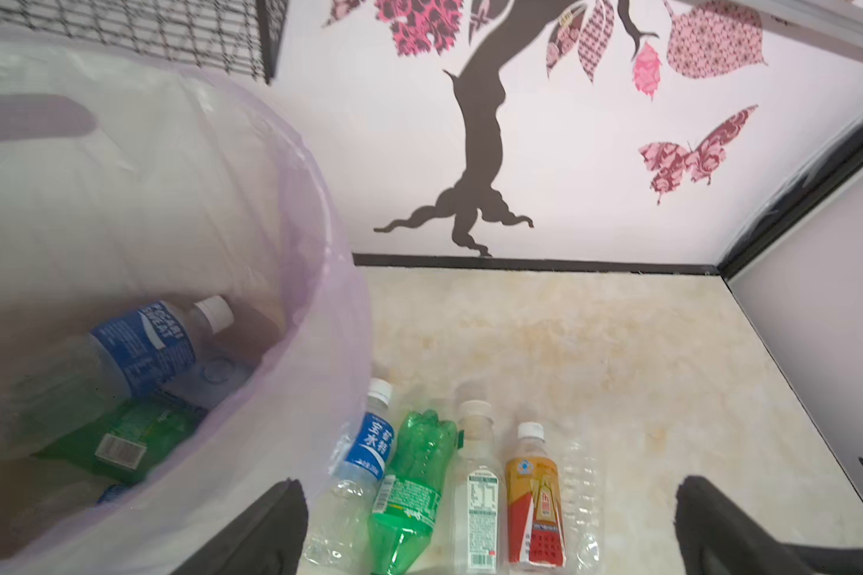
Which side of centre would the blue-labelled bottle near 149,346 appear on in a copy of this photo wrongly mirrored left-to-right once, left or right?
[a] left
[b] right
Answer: b
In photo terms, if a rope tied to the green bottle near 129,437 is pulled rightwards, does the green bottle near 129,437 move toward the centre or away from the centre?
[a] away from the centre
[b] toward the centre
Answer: b
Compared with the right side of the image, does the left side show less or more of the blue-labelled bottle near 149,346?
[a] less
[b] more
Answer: b
